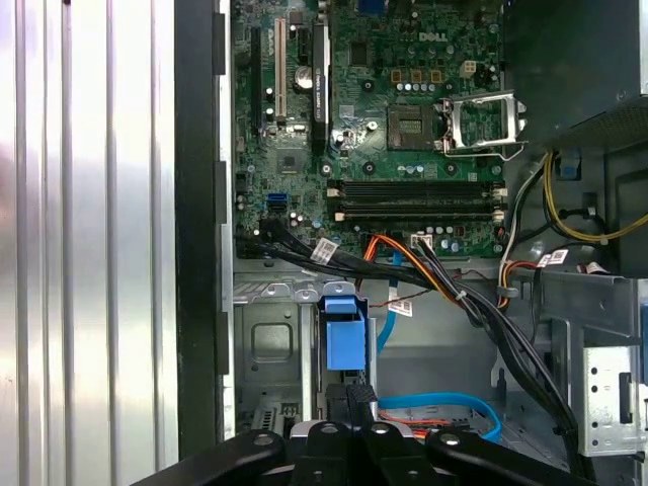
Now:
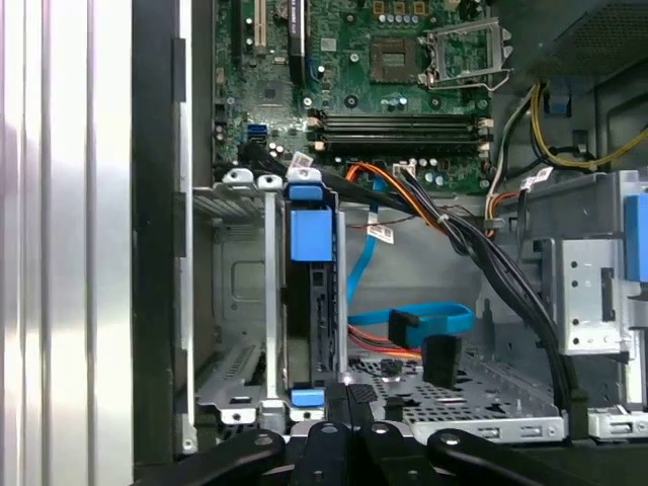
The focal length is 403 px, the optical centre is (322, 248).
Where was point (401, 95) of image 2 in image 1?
[418, 162]
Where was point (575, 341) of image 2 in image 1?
[594, 443]
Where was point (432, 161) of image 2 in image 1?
[448, 229]
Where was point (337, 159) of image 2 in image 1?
[356, 228]
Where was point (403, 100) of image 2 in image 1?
[420, 168]
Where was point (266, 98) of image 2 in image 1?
[286, 166]
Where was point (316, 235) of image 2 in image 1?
[351, 345]
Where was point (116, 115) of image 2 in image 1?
[137, 179]
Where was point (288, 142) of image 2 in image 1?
[307, 209]
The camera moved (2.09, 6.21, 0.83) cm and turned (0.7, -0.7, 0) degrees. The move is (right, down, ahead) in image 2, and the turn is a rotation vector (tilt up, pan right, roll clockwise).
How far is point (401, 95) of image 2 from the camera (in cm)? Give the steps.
In image 1: (418, 162)
Lens distortion: small
Corrected for the turn = (418, 162) rotated by (-0.7, 0.7, 0) degrees = (423, 167)
Shift in y = 167 - 95 = 72 px
Pixels from centre = 167 - 248 = -81 px
Depth = (focal length · move down - pixels from centre · move ahead) / shift = (403 · 6.21 - (-81) · 0.83) / 72 = (2502.63 - (-67.23)) / 72 = 2569.86 / 72 = 35.7 cm
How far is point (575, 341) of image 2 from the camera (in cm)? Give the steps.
In image 1: (594, 443)
Lens distortion: small
Corrected for the turn = (594, 443) rotated by (-0.7, 0.7, 0) degrees = (603, 451)
Shift in y = 451 - 341 = 110 px
Pixels from centre = 451 - 248 = 203 px
Depth = (focal length · move down - pixels from centre · move ahead) / shift = (403 · 6.21 - 203 · 0.83) / 110 = (2502.63 - 168.49) / 110 = 2334.14 / 110 = 21.2 cm
